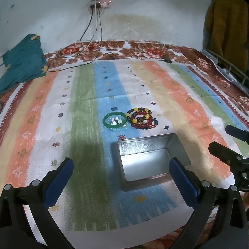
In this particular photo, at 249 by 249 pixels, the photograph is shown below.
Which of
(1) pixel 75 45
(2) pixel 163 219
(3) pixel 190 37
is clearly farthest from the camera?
(3) pixel 190 37

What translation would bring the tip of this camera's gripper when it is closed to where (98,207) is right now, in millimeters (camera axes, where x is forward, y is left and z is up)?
(58, 47, -127)

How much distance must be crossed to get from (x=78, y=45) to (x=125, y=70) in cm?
56.5

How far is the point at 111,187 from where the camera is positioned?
0.731ft

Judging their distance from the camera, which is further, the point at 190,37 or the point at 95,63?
the point at 190,37

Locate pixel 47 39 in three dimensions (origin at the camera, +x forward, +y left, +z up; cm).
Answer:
(65.0, 65.0, 73.9)

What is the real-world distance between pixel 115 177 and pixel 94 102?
274 mm

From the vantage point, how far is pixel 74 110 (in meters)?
0.37

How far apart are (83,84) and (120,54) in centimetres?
46.1

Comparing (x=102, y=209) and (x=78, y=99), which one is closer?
(x=102, y=209)

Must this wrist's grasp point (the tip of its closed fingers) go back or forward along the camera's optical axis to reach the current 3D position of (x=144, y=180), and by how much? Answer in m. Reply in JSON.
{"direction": "forward", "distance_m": 0.053}

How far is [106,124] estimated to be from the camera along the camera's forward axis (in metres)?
0.34

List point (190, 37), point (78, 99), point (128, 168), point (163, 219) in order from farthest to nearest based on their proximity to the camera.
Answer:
point (190, 37) → point (78, 99) → point (128, 168) → point (163, 219)

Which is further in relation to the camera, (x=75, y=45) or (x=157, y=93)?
(x=75, y=45)

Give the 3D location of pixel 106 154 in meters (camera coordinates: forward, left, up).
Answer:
(0.280, 0.045, -0.074)

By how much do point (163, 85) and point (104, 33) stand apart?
28.83 inches

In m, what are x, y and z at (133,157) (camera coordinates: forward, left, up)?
(0.277, -0.022, -0.079)

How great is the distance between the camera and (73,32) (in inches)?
27.13

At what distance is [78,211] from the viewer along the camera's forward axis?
174 millimetres

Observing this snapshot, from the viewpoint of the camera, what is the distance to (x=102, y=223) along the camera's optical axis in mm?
160

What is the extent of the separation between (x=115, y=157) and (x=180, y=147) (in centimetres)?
15.5

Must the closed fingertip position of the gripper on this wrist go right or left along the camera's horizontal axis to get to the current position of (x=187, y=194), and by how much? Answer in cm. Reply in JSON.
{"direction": "right", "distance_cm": 5.1}

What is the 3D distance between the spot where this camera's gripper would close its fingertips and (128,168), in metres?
0.14

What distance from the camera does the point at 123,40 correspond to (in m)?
0.83

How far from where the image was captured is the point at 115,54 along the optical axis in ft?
2.46

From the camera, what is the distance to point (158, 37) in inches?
34.00

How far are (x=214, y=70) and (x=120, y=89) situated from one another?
3.425 ft
